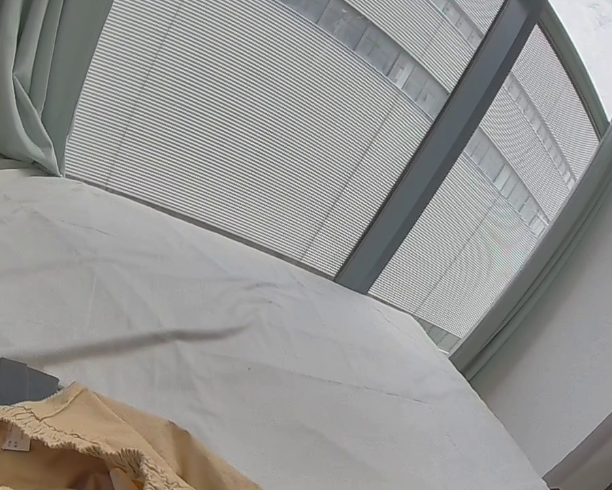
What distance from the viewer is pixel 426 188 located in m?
1.528

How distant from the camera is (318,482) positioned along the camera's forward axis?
413 mm

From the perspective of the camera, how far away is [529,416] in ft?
5.586

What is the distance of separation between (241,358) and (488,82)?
1.519 m

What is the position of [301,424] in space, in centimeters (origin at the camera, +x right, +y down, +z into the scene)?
(0.1, 27.9, 51.1)

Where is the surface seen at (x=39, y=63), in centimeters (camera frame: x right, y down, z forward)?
(-65.3, -53.0, 75.0)

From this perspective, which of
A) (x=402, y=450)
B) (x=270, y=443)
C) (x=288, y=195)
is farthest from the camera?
(x=288, y=195)

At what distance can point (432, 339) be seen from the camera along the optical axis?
200.1 centimetres

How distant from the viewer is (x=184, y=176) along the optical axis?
1169 millimetres

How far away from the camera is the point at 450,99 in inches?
60.55

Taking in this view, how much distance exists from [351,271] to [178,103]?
39.24 inches

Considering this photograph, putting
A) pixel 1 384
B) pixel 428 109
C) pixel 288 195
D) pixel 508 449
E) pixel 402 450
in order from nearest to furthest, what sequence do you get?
1. pixel 1 384
2. pixel 402 450
3. pixel 508 449
4. pixel 288 195
5. pixel 428 109

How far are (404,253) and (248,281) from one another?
36.78 inches

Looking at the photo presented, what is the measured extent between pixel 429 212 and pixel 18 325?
62.09 inches

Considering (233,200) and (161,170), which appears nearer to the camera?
(161,170)

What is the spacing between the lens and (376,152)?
1.492 m

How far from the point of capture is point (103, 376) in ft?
1.202

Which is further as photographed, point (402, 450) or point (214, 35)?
point (214, 35)

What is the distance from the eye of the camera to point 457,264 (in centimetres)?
182.9

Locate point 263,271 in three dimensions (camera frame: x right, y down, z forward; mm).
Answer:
(-129, 80, 1095)

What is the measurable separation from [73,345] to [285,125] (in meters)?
1.071

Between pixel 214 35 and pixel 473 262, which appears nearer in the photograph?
pixel 214 35

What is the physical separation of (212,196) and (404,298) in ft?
3.490
